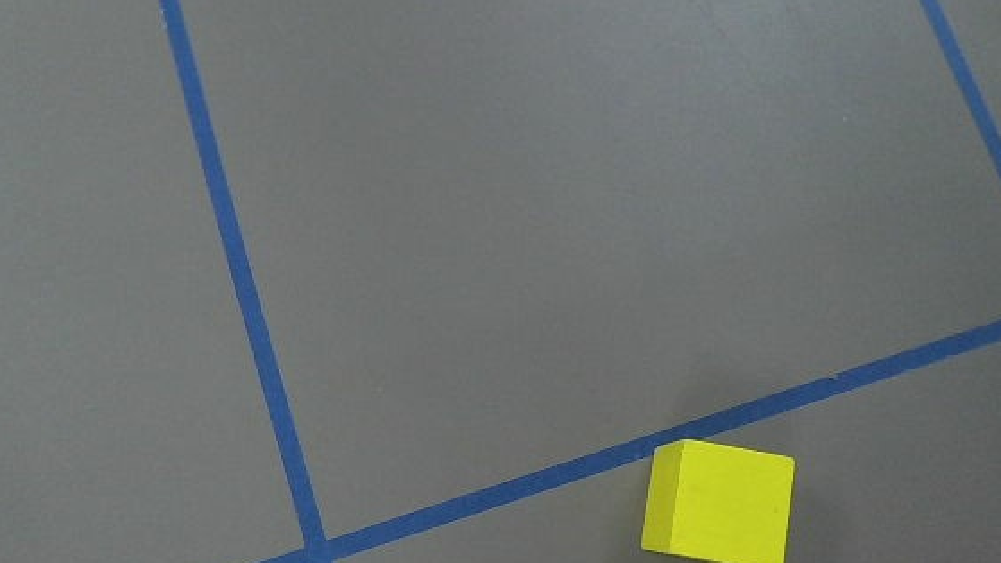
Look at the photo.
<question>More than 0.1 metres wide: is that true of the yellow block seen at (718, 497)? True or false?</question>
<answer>false</answer>
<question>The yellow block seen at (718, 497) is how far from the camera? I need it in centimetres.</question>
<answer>34.9 centimetres</answer>
